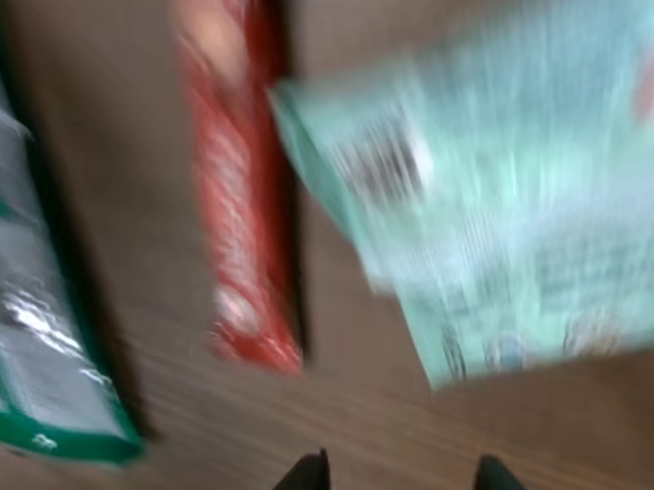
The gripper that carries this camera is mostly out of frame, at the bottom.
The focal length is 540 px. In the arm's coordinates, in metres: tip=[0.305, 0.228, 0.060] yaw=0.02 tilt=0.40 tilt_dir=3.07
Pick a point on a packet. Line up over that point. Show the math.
Packet: at (226, 15)
Spot straight below the gripper: (495, 320)
Error right in the picture ~ -0.070 m
Error up in the picture ~ 0.078 m
Picture right, in the arm's axes = (cos(yaw), sin(yaw)) = (cos(0.02), sin(0.02)) = (1.000, 0.020)
Picture up, in the arm's axes = (-sin(yaw), cos(yaw)) = (-0.020, 1.000)
Move = error right * picture right + error up * picture up = -0.070 * (1.000, 0.020) + 0.078 * (-0.020, 1.000) = (-0.072, 0.077) m
Goal = tip + move = (0.305, 0.228) + (-0.072, 0.077) = (0.233, 0.305) m
Length of the move = sqrt((-0.072)**2 + 0.077**2) = 0.105 m
Lined up before moving (within 0.02 m)? 0.105 >= 0.02, so no
